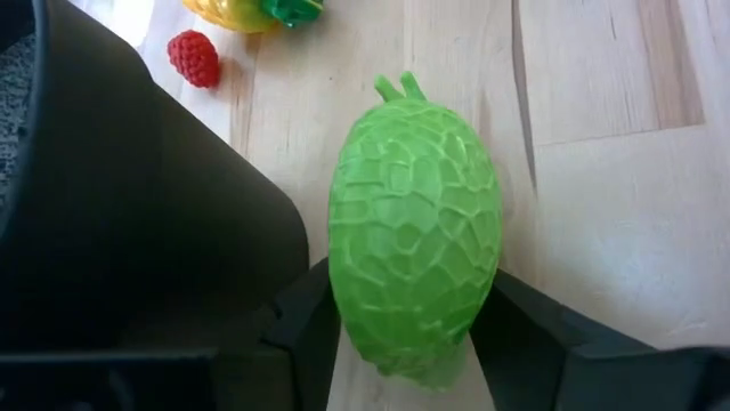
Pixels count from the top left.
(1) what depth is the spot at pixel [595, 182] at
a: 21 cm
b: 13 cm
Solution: b
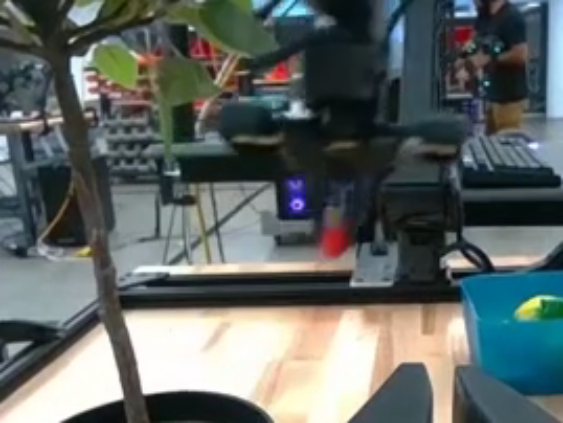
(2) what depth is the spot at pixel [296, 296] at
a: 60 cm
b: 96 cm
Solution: b
